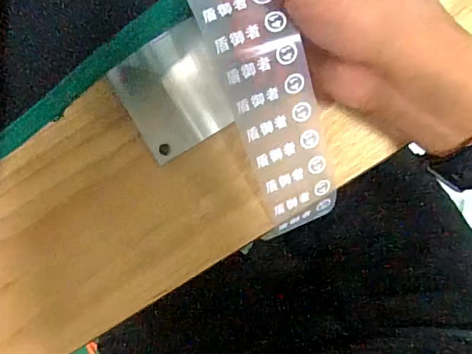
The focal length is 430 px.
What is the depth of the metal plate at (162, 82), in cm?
26.2
